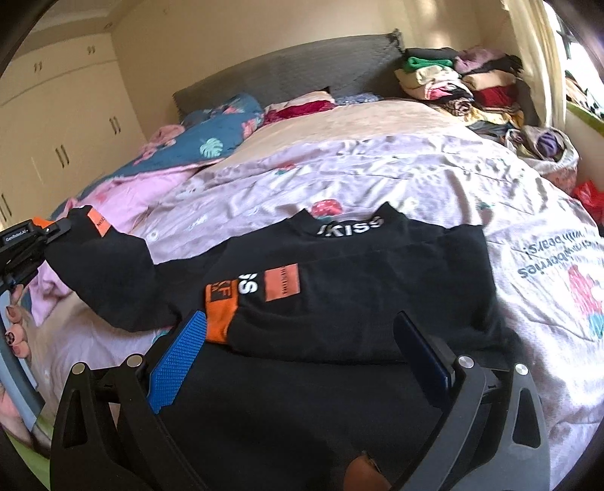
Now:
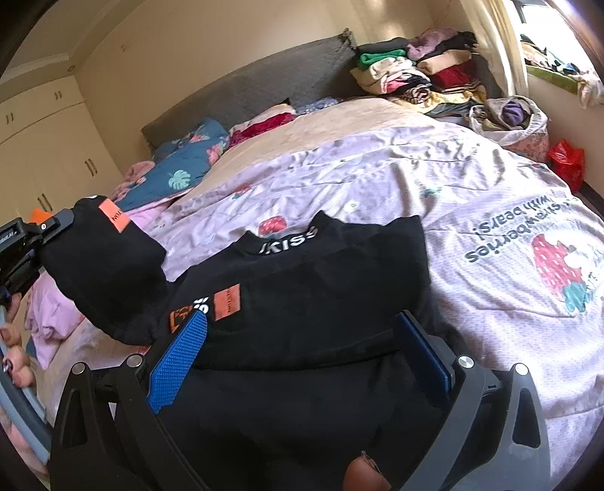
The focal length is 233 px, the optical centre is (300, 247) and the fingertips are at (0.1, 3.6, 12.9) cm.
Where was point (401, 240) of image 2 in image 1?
[469, 246]
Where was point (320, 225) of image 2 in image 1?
[386, 216]
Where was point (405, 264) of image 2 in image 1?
[474, 269]
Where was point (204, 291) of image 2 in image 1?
[251, 266]
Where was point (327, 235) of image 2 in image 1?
[392, 228]
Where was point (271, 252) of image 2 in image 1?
[333, 235]
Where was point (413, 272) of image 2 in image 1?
[482, 278]
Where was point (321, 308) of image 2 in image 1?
[393, 302]
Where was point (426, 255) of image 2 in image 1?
[489, 264]
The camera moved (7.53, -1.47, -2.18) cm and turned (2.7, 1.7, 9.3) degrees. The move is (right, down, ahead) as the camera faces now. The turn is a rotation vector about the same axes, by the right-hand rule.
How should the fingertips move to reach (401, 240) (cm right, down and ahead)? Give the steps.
Same point in image 1: (469, 246)
Lens distortion: too large to triangulate
Estimated depth ~ 25.2 cm
Right of the camera ~ 11.7 cm
Down from the camera ~ -0.9 cm
Offset = (right, down, depth) - fingertips = (11.7, -0.9, 25.2) - (0.1, 3.6, 12.9) = (11.6, -4.5, 12.3) cm
Between the fingers? no
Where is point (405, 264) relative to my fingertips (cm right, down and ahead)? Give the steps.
Same point in image 1: (474, 269)
Lens distortion: too large to triangulate
Estimated depth ~ 22.9 cm
Right of the camera ~ 11.2 cm
Down from the camera ~ 1.7 cm
Offset = (right, down, depth) - fingertips = (11.2, 1.7, 22.9) - (0.1, 3.6, 12.9) = (11.1, -1.9, 10.0) cm
Between the fingers? no
